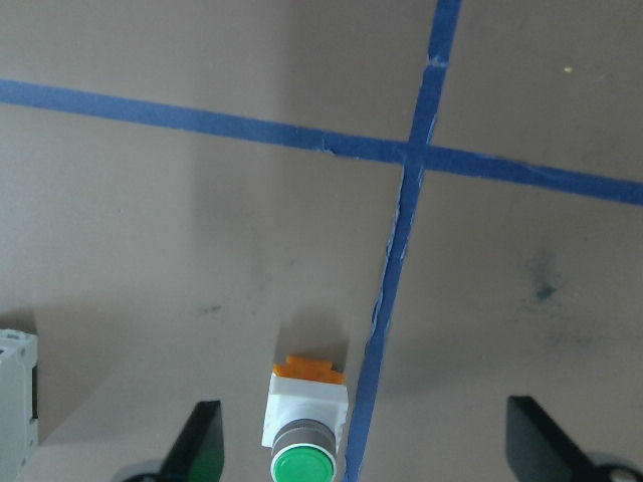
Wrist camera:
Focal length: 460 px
Q: Given the spot at pixel x=177, y=411 and the spot at pixel x=55, y=177, return the one farther from the camera. Answer in a sentence.
A: The spot at pixel x=177, y=411 is deeper.
Q: The button at x=304, y=442 vs the spot at pixel x=523, y=284: is the first one farther from the camera? Return a boolean.
A: false
Q: Give me the range from the camera to the spot at pixel x=281, y=159. Measure in centimeters. Answer in a sentence.
A: I'd say 21.1 centimetres.
Q: Is the camera closer to the spot at pixel x=166, y=70 than to the spot at pixel x=584, y=351? Return a boolean.
A: true
Q: Can you measure the button at x=304, y=442 to the spot at pixel x=177, y=411? Measure in centimeters. Tell me briefly.
A: About 9.7 centimetres.
Q: how far away is the spot at pixel x=55, y=177 from the spot at pixel x=166, y=70
Measure in centimeters. Answer in a sentence.
A: That's roughly 7.2 centimetres.
